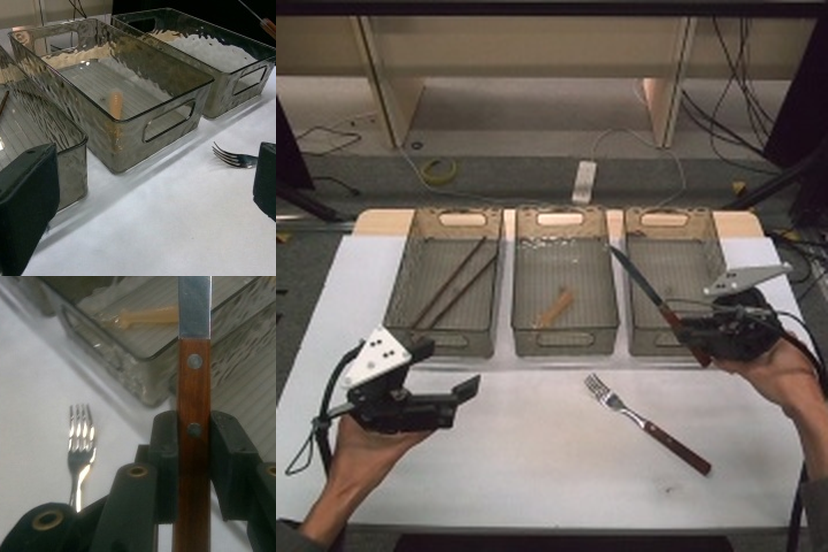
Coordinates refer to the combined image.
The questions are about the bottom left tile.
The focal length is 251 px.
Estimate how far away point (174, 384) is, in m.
0.241
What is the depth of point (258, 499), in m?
0.066
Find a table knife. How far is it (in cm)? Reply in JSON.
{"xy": [193, 380], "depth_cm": 8.4}
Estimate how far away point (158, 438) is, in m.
0.077
